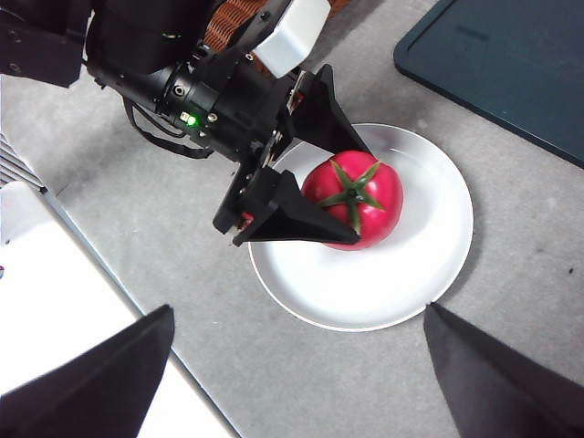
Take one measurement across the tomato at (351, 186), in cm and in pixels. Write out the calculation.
Physical size ≈ 7.0 cm
Opposite edges: (337, 154), (376, 241)
Apparent size = sqrt((376 - 337)^2 + (241 - 154)^2) = 95 px
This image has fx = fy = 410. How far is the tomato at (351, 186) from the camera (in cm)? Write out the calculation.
Depth = focal length * physical size / apparent size = 410 * 7.0 / 95 = 30.2 cm
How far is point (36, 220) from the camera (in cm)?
46.7
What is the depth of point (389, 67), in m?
0.415
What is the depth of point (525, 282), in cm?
30.2
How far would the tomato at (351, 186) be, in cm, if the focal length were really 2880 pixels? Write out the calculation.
Depth = focal length * physical size / apparent size = 2880 * 7.0 / 95 = 212.2 cm
